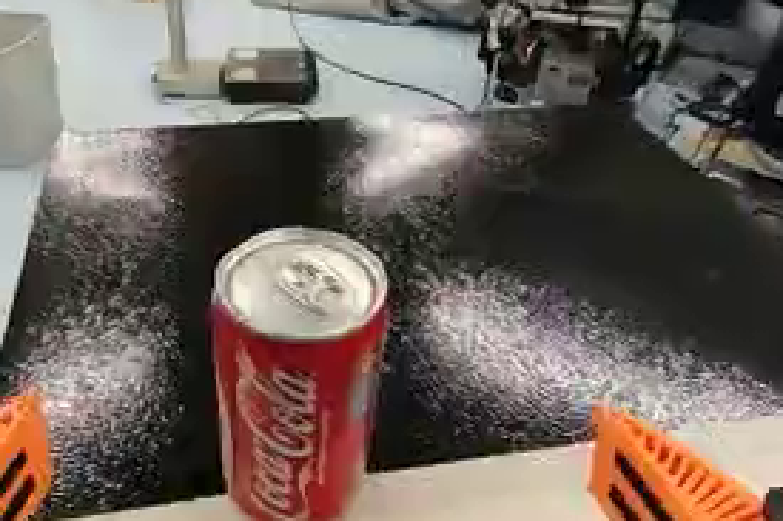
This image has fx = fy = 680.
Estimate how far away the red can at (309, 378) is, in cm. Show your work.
Real size ~ 5.1 cm
Endpoints: (217, 378), (374, 378)
Apparent size = 374 - 217 = 157 px
Distance from the camera = focal length * real size / apparent size = 680 * 5.1 / 157 = 22.1 cm
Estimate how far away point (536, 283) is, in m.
0.39
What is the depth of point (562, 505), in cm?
27.1
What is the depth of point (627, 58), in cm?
220.8
